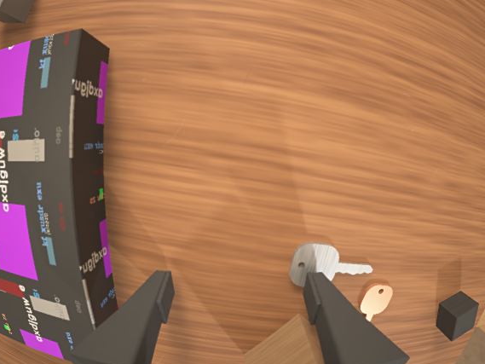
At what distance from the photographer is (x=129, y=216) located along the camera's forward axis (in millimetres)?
143

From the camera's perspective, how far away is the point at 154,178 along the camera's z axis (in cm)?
14.0

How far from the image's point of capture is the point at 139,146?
0.451 feet

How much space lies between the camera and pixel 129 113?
13.5 cm

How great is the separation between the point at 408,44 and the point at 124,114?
177 millimetres

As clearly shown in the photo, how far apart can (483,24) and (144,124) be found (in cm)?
26.5

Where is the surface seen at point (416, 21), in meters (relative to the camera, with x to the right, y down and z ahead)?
(0.115, -0.106, 0.129)

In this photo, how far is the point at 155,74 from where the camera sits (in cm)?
13.2

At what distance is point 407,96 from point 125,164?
170 millimetres

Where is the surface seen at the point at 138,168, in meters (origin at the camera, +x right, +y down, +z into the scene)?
(-0.057, -0.007, 0.139)

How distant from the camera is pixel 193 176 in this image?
140mm

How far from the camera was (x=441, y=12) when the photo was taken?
0.420ft

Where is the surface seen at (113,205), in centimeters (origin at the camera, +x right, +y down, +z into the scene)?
(-7.4, 1.4, 14.2)

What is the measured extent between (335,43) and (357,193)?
87 millimetres

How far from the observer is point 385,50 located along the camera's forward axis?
132 mm

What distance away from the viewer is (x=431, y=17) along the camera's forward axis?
0.129 metres

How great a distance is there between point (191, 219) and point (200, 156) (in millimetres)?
35

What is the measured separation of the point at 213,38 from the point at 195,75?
0.077 ft
